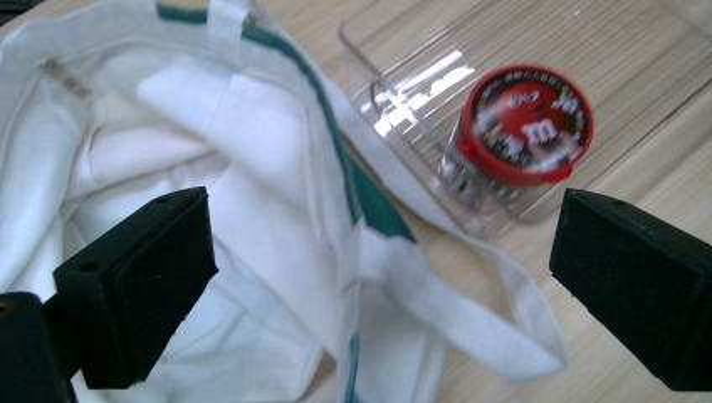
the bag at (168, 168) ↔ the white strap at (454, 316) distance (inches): 9
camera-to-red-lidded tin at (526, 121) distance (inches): 7
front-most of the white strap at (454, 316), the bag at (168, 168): white strap
